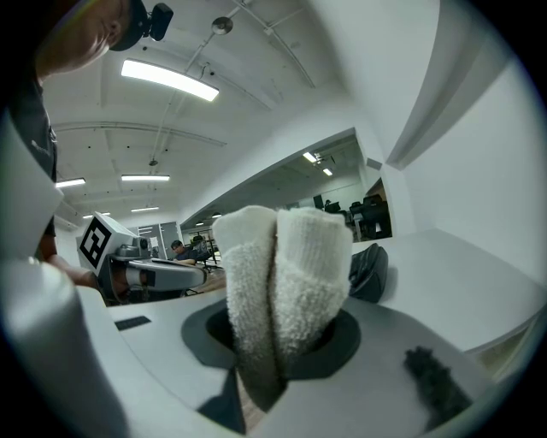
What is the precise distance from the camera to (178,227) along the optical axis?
18.529 ft

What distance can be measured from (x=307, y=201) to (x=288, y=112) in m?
4.201

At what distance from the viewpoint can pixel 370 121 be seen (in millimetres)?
1122

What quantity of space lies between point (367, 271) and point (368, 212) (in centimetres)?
219.5

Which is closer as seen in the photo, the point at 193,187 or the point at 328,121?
the point at 328,121

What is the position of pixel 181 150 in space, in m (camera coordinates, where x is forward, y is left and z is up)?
(2.866, 2.632, 1.951)

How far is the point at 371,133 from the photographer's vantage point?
1231 mm

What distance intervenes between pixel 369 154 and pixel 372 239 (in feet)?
4.973

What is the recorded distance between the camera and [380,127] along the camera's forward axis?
893 millimetres

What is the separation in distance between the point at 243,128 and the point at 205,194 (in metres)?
2.413

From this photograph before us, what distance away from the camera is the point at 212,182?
357.4 cm

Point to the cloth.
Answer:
(286, 257)

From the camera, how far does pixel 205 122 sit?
2.137 meters

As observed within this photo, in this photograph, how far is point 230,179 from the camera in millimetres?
3047

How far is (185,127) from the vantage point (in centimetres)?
202.9

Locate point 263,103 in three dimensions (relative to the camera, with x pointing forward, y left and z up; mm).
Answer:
(1870, 219, 2162)

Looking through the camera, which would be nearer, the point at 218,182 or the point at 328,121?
the point at 328,121

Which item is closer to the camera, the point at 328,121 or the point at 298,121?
the point at 328,121
